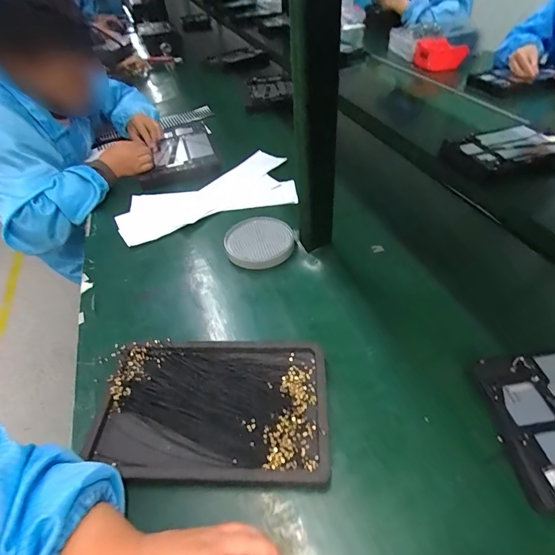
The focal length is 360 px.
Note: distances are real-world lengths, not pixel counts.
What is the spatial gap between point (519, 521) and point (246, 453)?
24.6 centimetres

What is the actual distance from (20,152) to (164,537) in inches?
30.90

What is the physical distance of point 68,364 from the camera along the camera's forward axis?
1554 mm

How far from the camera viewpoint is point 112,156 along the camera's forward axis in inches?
29.07

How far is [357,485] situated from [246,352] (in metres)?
0.18

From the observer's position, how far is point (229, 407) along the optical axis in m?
0.39

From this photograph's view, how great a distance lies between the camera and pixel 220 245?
600 mm

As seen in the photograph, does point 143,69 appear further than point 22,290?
No

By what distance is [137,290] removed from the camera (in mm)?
550

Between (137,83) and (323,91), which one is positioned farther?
(137,83)

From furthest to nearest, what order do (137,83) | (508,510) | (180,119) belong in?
(137,83)
(180,119)
(508,510)

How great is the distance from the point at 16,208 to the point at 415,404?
0.75 metres

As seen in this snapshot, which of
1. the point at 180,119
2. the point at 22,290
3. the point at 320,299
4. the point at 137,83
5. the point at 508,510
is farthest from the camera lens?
the point at 22,290

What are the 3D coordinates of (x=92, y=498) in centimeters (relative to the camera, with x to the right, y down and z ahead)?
(-14.8, 17.6, 28.5)

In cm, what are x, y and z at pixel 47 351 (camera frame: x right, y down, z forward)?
(-98.7, 31.5, 153.2)

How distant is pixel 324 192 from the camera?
508 mm

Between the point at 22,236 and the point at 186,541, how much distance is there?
675mm

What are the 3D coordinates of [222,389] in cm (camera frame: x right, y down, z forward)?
(-6.3, 12.7, 40.8)

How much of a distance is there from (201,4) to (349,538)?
251.4 cm

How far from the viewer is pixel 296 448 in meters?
0.36

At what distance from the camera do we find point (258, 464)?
1.142 feet

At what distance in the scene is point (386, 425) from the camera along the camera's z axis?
0.38 metres

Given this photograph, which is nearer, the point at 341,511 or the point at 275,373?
the point at 341,511
